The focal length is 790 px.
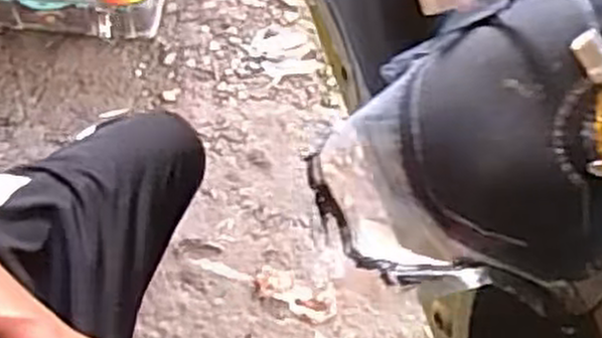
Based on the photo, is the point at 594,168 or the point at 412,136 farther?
the point at 412,136

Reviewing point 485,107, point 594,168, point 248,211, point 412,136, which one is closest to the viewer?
point 594,168

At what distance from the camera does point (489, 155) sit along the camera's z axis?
421mm

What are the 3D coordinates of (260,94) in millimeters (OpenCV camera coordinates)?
(-72, -132, 1377)

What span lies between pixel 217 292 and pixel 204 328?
5.9 centimetres

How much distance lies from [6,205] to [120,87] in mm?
727

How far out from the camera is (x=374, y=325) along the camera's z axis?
120.7cm

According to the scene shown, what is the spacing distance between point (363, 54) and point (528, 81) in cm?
40.9

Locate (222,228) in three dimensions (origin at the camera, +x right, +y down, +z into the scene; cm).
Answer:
(-12.6, 9.5, 126.1)

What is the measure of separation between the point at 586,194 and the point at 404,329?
2.789 ft

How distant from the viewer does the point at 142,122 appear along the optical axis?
77.5cm

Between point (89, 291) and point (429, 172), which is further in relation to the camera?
point (89, 291)

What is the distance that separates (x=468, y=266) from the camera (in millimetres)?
454

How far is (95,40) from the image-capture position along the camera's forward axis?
1.40 m

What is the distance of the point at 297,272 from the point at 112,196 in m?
0.56

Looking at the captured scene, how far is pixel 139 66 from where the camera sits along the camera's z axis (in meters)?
1.39

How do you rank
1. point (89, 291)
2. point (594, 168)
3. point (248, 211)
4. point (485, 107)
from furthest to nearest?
1. point (248, 211)
2. point (89, 291)
3. point (485, 107)
4. point (594, 168)

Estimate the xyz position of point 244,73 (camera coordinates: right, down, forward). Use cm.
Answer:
(-10.2, -17.0, 139.4)

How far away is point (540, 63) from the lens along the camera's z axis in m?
0.40

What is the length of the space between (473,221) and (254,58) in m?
1.01

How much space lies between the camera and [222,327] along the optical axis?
3.891 feet

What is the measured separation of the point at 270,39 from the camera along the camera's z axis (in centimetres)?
142.0

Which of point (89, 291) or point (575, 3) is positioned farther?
point (89, 291)
